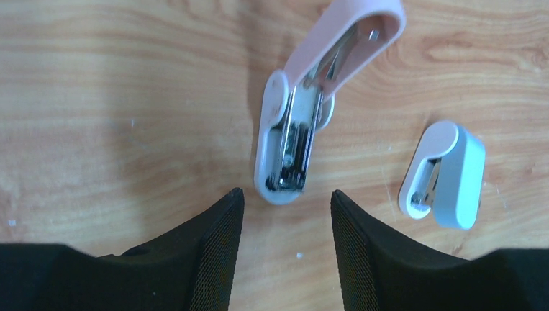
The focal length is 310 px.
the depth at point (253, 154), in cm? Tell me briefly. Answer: Point (253, 154) appears at a camera distance of 16 centimeters.
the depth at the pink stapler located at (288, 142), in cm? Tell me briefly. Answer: The pink stapler located at (288, 142) appears at a camera distance of 15 centimeters.
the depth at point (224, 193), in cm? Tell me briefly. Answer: Point (224, 193) appears at a camera distance of 16 centimeters.
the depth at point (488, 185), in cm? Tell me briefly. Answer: Point (488, 185) appears at a camera distance of 25 centimeters.
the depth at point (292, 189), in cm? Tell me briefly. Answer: Point (292, 189) appears at a camera distance of 16 centimeters.
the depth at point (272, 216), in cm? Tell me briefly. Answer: Point (272, 216) appears at a camera distance of 17 centimeters.
